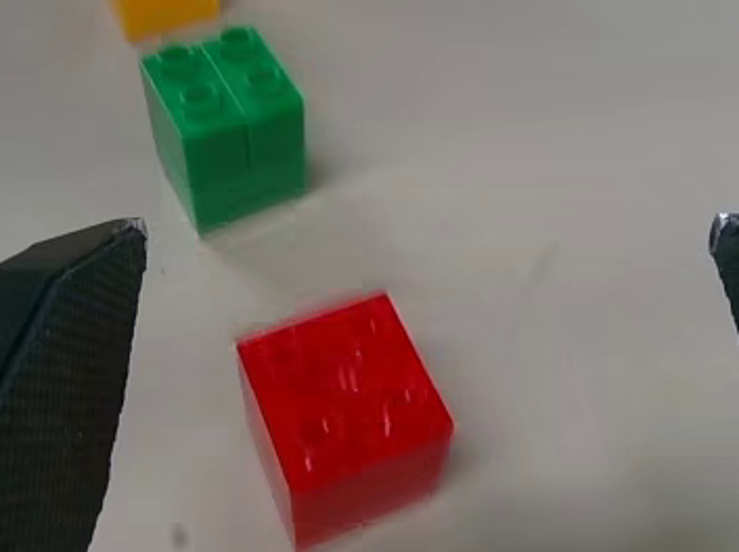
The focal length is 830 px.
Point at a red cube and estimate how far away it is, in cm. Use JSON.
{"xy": [350, 421], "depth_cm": 14.1}
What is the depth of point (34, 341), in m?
0.07
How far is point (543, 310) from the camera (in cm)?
19.2
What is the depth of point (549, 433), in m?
0.17
